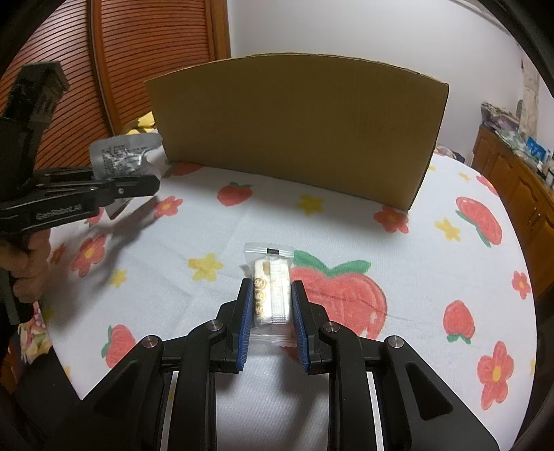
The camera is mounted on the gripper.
Input: The spot at pixel (x=428, y=210) or the spot at pixel (x=409, y=103): which one is farther away from the camera?
Output: spot at pixel (x=428, y=210)
Input: nearer the camera? the spot at pixel (x=232, y=260) or the spot at pixel (x=280, y=181)
Output: spot at pixel (x=232, y=260)
Input: Report the depth value at the spot at pixel (x=351, y=272). Answer in inches. Leave out the unit.
Output: 5.3
Input: Now determine: the spot at pixel (x=423, y=209) or the spot at pixel (x=131, y=142), which is farther from the camera?
Output: spot at pixel (x=423, y=209)
Input: Kindly provide the distance between the spot at pixel (x=428, y=210) and the spot at pixel (x=232, y=260). Answer in inches. Leave out the unit.
Output: 7.6
